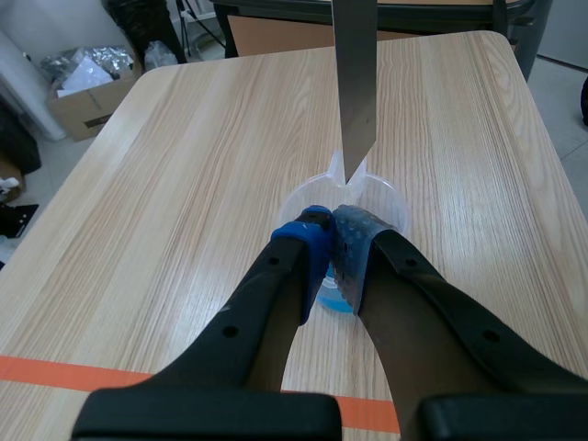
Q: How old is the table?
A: I can't tell the table's age from the photo.
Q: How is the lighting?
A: bright and even
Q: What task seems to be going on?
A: handling a clear container of blue liquid
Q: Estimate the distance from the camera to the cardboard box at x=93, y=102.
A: The camera is 74.6 inches from the cardboard box at x=93, y=102.
